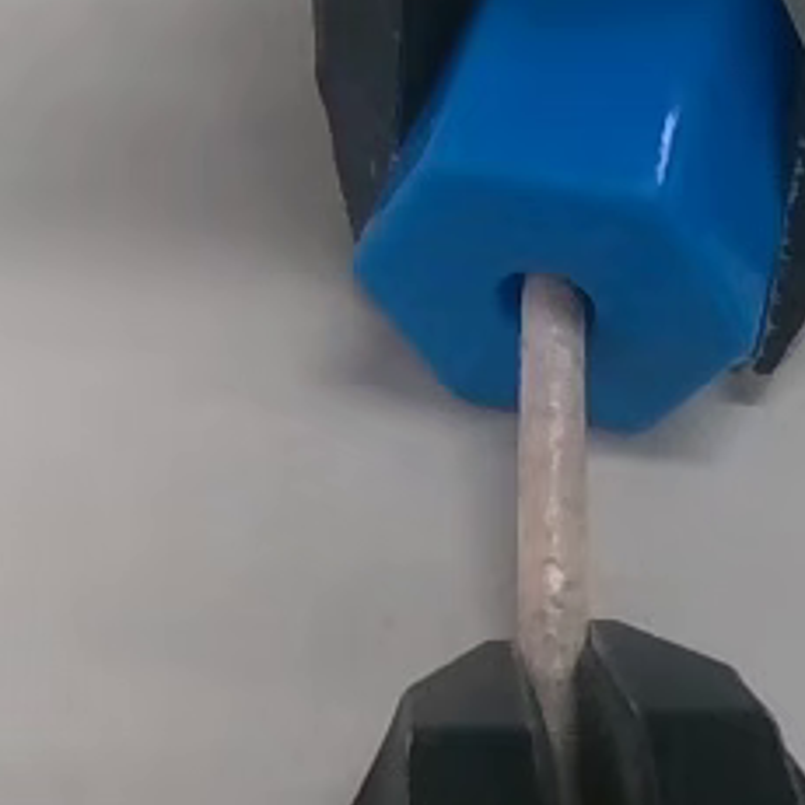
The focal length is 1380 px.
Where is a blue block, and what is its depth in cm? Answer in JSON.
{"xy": [596, 141], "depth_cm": 9.6}
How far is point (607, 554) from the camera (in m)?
0.108
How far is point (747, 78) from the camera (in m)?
0.103
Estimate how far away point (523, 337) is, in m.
0.104
